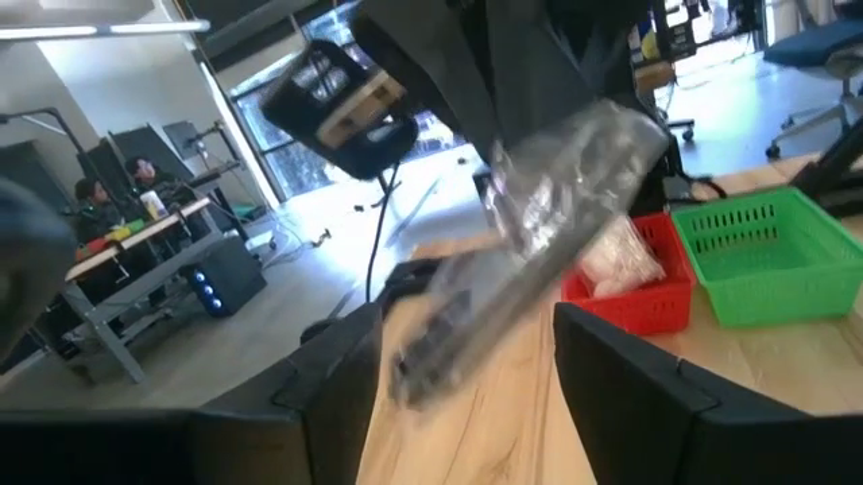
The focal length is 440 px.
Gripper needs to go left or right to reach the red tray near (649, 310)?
Right
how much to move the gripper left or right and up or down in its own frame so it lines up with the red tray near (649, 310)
Right: 181 mm / down: 131 mm
